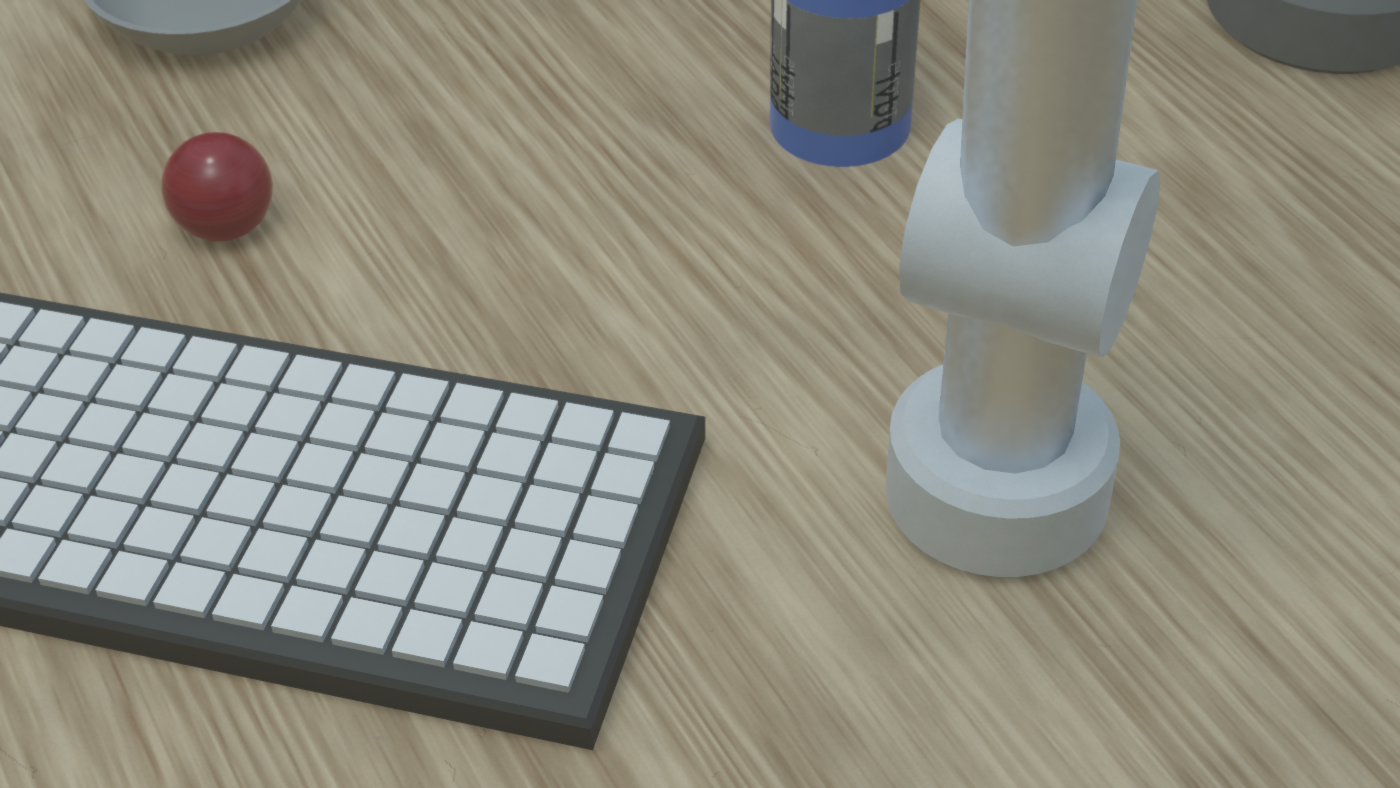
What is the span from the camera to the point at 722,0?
872mm

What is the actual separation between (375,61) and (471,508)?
0.889 ft

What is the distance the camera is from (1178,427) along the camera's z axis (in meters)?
0.688

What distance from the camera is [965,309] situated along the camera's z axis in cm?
58.2

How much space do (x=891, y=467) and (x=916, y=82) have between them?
236 mm

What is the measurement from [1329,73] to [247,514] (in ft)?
1.532

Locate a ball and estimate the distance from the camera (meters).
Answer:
(217,186), 0.735 meters

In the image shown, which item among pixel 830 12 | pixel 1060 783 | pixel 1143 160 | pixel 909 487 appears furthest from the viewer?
pixel 1143 160

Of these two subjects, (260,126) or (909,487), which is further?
(260,126)

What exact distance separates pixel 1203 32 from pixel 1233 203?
111 millimetres

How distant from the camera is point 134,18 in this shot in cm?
85.6

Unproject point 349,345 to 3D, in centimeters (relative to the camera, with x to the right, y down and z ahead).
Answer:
(-12.3, -1.7, 72.2)

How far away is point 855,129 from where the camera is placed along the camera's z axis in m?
0.778

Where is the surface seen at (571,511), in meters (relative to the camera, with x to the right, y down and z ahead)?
(-0.040, 0.037, 0.641)

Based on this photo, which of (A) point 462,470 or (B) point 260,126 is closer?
(A) point 462,470

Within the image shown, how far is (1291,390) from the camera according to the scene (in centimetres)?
70.0

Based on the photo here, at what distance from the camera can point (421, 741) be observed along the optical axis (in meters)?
0.601

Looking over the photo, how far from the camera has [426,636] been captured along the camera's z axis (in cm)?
60.7
